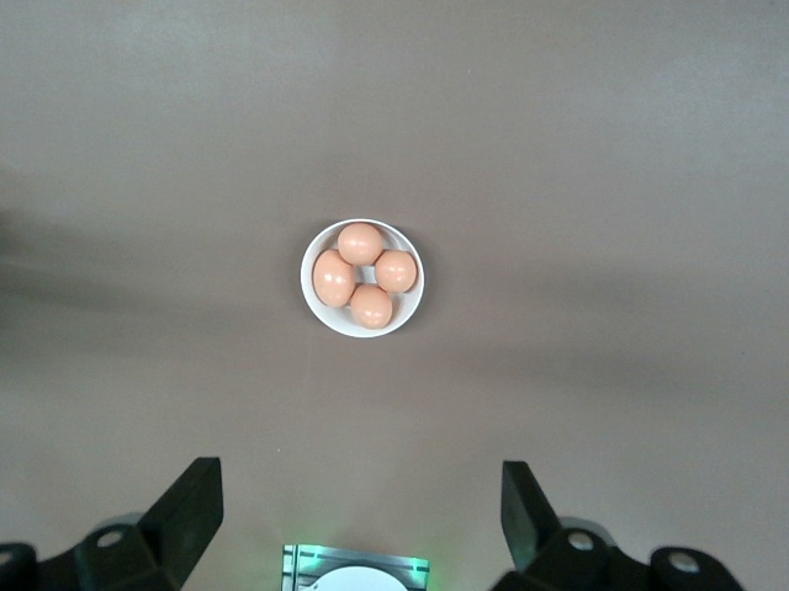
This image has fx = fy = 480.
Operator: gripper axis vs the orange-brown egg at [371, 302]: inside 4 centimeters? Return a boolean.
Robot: True
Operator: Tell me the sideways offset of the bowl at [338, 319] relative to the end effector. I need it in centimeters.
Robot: 4.7 centimeters left.
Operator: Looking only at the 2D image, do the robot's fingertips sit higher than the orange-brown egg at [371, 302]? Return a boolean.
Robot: False.
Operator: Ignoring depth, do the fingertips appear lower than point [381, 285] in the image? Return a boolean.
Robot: True.
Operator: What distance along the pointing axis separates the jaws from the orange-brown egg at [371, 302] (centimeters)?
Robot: 30.9 centimeters.
